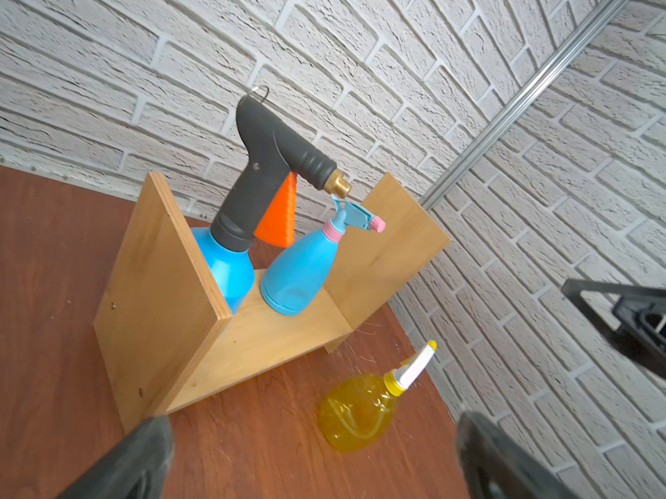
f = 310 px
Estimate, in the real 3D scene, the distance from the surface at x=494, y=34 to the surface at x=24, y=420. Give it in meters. 0.878 meters
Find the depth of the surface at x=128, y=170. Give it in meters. 0.517 meters
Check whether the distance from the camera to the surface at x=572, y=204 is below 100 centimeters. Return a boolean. true
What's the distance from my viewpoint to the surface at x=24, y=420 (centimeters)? 26.6 centimeters
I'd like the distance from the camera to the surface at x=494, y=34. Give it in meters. 0.619 meters
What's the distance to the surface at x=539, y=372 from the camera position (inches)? 26.6 inches
